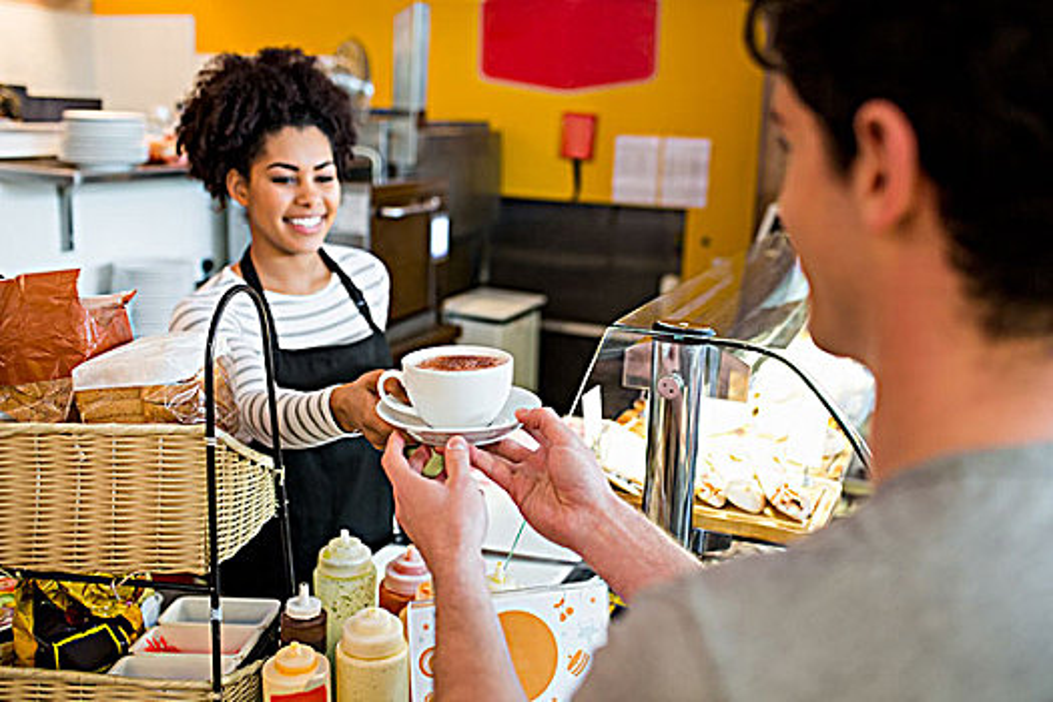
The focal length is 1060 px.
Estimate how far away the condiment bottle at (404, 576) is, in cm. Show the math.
Edge pixels: (422, 558), (379, 604)
Physical span ≈ 8.8 cm
Span in pixels = sqrt((422 - 379)^2 + (604 - 558)^2) = 63 px
Distance from the camera = focal length * physical span / span in pixels = 1060 * 8.8 / 63 = 148.1 cm
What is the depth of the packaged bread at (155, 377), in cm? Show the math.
Edge pixels: (72, 383), (233, 395)
Physical span ≈ 19.0 cm
Span in pixels = sqrt((233 - 72)^2 + (395 - 383)^2) = 161 px
Distance from the camera = focal length * physical span / span in pixels = 1060 * 19.0 / 161 = 125.1 cm
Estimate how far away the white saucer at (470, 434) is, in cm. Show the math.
Edge pixels: (379, 416), (542, 404)
Physical span ≈ 21.2 cm
Span in pixels = sqrt((542 - 379)^2 + (416 - 404)^2) = 163 px
Distance from the camera = focal length * physical span / span in pixels = 1060 * 21.2 / 163 = 137.9 cm
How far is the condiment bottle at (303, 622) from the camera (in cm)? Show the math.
Edge pixels: (306, 583), (306, 645)
Physical span ≈ 7.8 cm
Span in pixels = 645 - 583 = 62 px
Distance from the camera = focal length * physical span / span in pixels = 1060 * 7.8 / 62 = 133.4 cm
